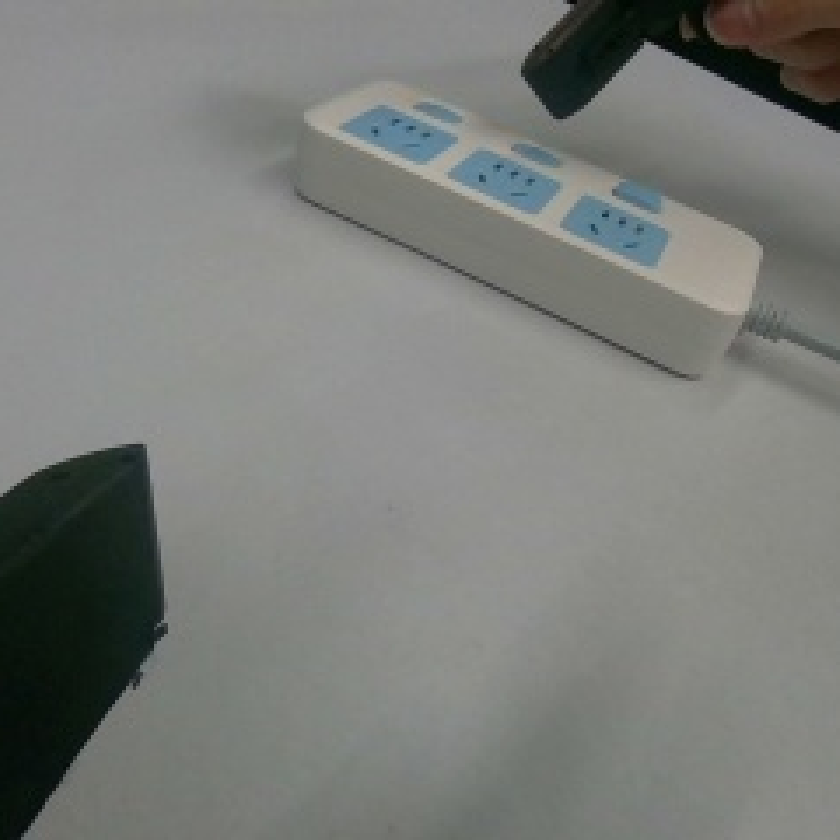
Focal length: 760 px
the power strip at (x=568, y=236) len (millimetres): 165
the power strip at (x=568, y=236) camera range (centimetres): 24.7
